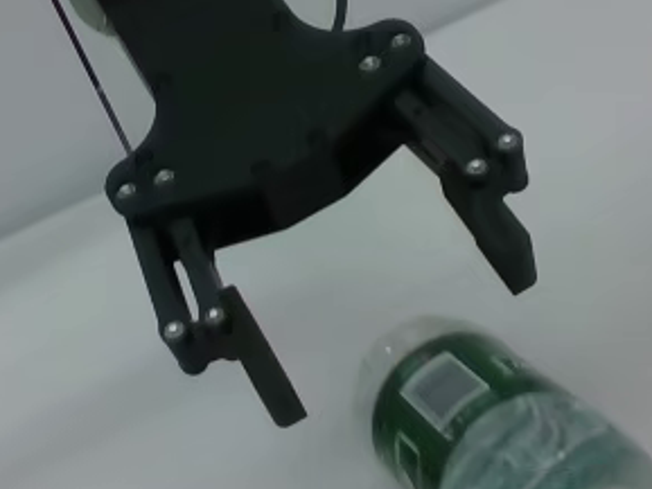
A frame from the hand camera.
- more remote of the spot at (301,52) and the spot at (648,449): The spot at (648,449)
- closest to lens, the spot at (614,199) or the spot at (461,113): The spot at (461,113)
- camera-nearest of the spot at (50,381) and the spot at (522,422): The spot at (522,422)
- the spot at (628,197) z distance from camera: 63.2 centimetres
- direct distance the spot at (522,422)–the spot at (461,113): 10.0 centimetres
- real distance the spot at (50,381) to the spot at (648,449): 33.0 centimetres
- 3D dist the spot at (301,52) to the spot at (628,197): 30.4 centimetres
